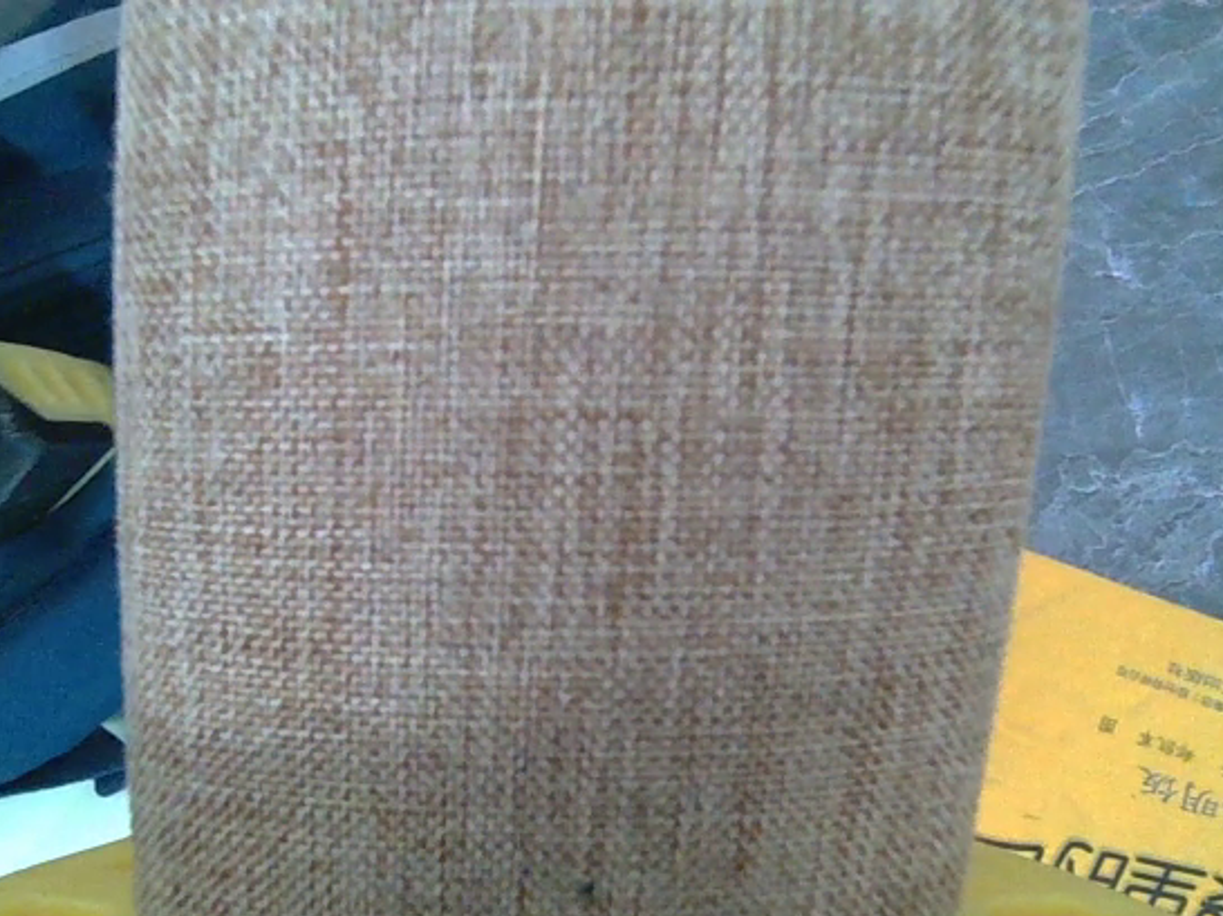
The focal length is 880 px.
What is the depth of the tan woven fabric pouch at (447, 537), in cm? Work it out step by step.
Actual size ~ 6.1 cm
Edge pixels: (122, 537), (1024, 537)
Size in the image = 1024 - 122 = 902 px
Depth = focal length * actual size / size in the image = 880 * 6.1 / 902 = 6.0 cm
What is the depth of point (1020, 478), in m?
0.06
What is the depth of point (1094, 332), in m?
0.23
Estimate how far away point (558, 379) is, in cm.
5.3
